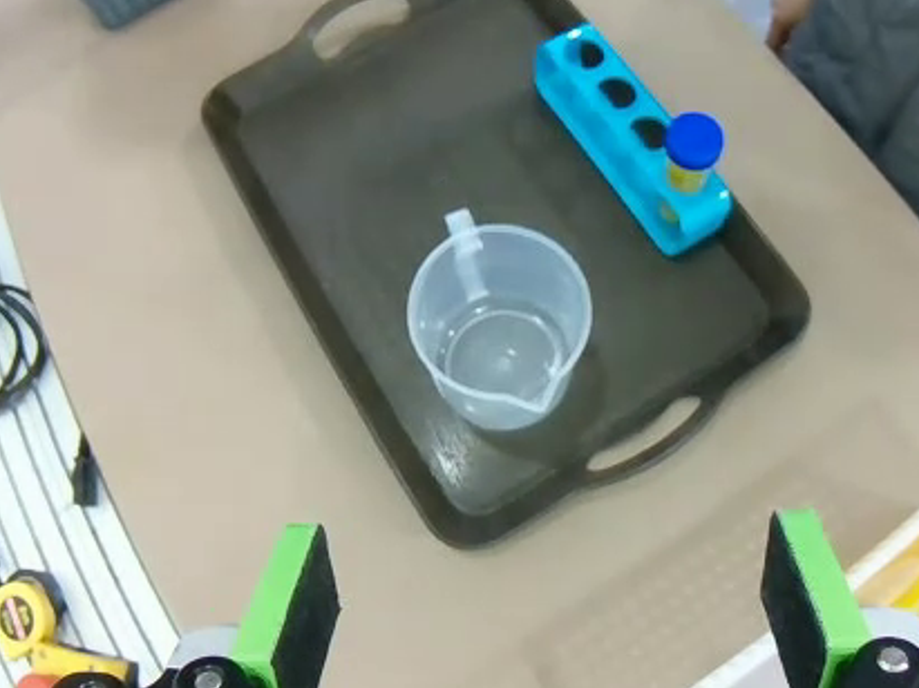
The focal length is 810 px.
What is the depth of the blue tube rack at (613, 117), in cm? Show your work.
Real size ~ 17.3 cm
Opposite edges: (555, 38), (707, 236)
Size in pixels = sqrt((707 - 555)**2 + (236 - 38)**2) = 250 px
Depth = focal length * real size / size in pixels = 810 * 17.3 / 250 = 56.1 cm
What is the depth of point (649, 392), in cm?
51.9
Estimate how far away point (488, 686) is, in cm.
45.8
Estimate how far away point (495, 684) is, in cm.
45.9
